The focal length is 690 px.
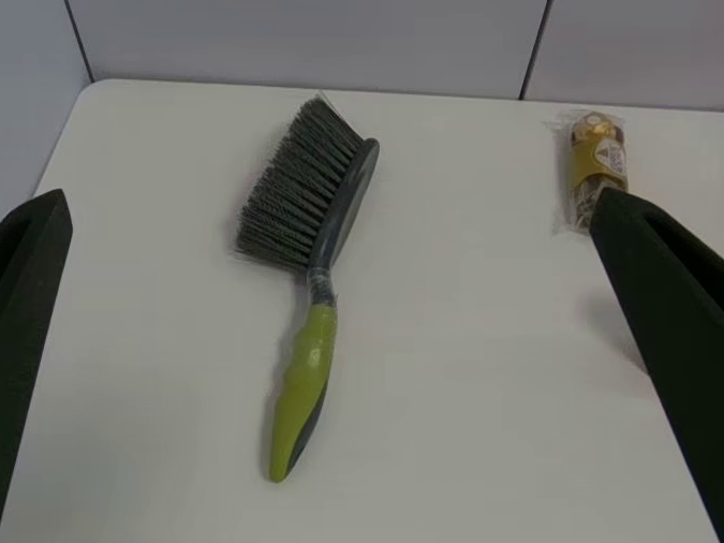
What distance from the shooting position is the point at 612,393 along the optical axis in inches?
18.64

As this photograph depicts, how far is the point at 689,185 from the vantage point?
1.899ft

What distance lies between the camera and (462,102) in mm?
627

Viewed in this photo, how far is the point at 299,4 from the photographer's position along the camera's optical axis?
0.565 meters

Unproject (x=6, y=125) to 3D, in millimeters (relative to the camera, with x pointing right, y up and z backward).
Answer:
(-273, 112, -500)

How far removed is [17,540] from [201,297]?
19.5 cm

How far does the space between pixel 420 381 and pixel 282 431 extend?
0.103 m

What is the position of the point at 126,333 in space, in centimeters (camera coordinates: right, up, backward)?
(-16.9, -4.4, -48.1)

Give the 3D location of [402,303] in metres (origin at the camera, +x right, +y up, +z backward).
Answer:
(0.027, -0.022, -0.505)

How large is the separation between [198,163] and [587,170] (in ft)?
1.026

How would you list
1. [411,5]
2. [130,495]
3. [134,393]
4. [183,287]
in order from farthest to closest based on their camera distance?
[411,5] → [183,287] → [134,393] → [130,495]

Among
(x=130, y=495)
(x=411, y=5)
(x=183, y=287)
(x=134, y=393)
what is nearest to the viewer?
(x=130, y=495)

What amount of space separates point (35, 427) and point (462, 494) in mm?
276

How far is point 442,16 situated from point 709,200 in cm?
25.6

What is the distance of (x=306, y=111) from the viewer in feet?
1.740

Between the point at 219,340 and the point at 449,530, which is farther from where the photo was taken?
the point at 219,340

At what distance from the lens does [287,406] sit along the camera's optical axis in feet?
1.407

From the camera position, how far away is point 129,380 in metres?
0.461

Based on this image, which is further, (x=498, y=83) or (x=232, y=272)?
(x=498, y=83)

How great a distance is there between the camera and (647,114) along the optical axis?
2.053 ft

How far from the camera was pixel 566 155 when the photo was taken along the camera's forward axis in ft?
1.949

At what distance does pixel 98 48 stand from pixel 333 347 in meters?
0.371

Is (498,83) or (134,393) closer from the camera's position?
(134,393)
